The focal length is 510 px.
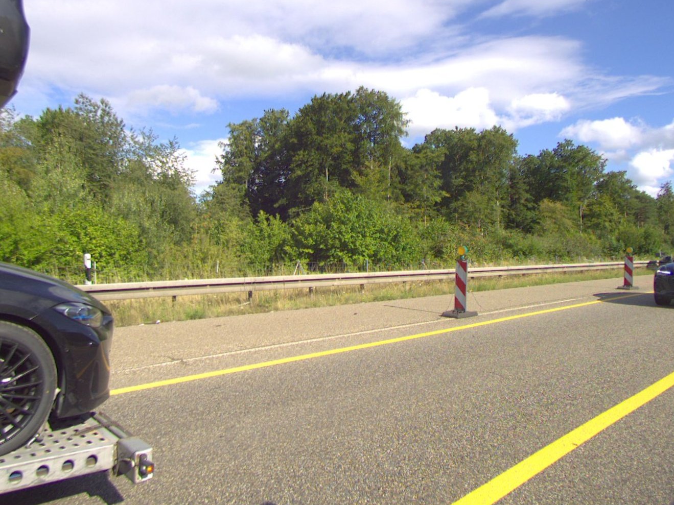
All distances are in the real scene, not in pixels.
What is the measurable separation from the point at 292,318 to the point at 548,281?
14.5 m

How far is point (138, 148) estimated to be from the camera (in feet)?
171

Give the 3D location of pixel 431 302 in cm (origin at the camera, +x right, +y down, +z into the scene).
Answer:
(244, 124, 1359)

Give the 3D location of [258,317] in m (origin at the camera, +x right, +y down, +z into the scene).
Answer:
(-1.61, 1.27, 10.21)

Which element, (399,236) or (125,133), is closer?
(399,236)

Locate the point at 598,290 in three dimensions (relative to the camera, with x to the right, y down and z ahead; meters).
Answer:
(8.60, 1.19, 17.78)

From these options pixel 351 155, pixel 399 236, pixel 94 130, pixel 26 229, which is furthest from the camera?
pixel 351 155

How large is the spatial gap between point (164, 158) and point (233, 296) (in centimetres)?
4446

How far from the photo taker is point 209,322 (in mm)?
9458

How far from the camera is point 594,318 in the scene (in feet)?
36.3

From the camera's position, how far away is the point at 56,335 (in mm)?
7820

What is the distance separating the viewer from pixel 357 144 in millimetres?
75535

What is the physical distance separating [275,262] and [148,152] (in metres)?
28.8

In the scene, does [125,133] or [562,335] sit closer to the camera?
[562,335]

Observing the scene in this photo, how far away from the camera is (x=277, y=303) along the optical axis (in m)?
11.9

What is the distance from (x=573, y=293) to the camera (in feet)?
54.3

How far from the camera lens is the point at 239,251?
85.4 ft

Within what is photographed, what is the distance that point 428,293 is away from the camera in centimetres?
1575

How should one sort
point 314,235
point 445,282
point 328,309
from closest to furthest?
point 328,309 < point 445,282 < point 314,235

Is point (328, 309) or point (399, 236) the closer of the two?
point (328, 309)

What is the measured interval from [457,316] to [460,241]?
22.5m

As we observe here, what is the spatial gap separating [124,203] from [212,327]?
1690 cm

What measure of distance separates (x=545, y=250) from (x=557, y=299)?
1210 inches
